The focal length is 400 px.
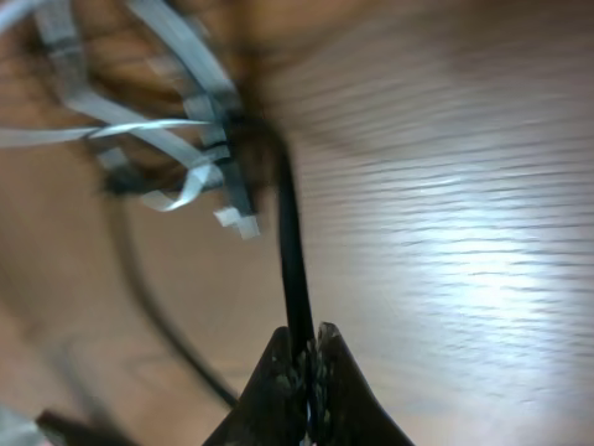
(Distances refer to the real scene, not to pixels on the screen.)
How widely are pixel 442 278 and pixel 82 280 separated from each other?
294 mm

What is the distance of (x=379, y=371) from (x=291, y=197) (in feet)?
0.354

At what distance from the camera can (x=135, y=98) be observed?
0.666ft

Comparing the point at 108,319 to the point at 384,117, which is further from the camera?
the point at 108,319

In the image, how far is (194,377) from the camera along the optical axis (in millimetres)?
325

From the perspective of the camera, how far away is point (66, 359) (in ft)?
1.499

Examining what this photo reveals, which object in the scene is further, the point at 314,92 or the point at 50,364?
the point at 50,364

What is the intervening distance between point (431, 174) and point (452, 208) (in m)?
0.016

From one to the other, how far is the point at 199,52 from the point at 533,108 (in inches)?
5.15

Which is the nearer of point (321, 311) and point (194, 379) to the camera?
point (321, 311)

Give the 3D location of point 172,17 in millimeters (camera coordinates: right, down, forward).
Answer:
(-53, -88, 170)

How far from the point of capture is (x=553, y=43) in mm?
115

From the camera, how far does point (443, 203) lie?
0.505 feet

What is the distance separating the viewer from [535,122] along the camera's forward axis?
0.126m

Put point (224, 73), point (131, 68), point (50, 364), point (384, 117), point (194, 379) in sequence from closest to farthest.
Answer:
point (384, 117)
point (224, 73)
point (131, 68)
point (194, 379)
point (50, 364)

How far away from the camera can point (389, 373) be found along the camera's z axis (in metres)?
0.215

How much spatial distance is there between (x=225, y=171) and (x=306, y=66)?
69 millimetres

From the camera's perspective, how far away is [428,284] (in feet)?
0.575

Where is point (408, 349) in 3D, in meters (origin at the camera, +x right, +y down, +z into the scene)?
(0.056, 0.063, 0.200)

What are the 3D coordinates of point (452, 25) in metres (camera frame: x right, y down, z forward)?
(0.049, -0.062, 0.124)

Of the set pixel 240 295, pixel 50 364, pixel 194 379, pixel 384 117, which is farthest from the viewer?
pixel 50 364

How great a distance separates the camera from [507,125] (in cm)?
13.1

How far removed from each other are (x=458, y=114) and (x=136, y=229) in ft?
0.675
